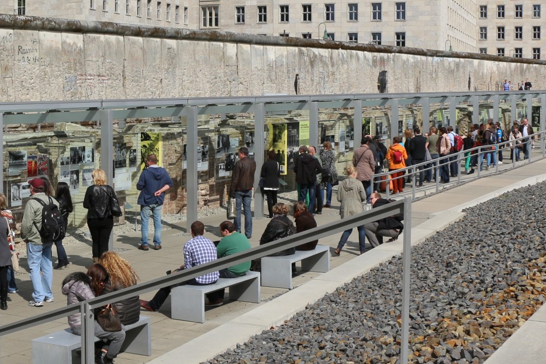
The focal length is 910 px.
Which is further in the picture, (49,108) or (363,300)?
(49,108)

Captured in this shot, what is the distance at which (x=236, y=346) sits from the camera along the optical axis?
559 centimetres

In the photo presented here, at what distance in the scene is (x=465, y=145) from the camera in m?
26.0

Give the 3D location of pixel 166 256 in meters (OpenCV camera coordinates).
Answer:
(-1.62, 1.13, 13.82)

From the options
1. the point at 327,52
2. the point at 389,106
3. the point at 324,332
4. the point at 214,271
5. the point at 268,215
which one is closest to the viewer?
the point at 214,271

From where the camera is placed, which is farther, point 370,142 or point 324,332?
point 370,142

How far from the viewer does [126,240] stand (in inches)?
584

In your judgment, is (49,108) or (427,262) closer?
(427,262)

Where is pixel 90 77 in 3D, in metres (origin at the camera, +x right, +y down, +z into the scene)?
(-3.65, -2.09, 17.95)

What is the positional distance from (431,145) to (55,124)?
12.6m

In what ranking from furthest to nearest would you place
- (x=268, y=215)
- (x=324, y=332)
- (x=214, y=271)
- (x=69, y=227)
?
(x=268, y=215) > (x=69, y=227) > (x=324, y=332) > (x=214, y=271)

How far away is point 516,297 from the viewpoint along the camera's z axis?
292 inches

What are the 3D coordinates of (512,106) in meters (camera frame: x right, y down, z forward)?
(7.80, -2.51, 30.85)

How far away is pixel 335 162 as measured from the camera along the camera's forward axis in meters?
20.6

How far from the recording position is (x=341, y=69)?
97.9 feet

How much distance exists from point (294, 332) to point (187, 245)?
4.11 meters

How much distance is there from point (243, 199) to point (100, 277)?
308 inches

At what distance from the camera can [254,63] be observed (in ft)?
79.4

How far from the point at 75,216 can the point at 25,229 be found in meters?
3.81

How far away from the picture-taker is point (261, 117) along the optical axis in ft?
55.6

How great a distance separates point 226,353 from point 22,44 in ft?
40.5

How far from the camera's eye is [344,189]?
46.4ft

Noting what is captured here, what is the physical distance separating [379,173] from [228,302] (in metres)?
13.8
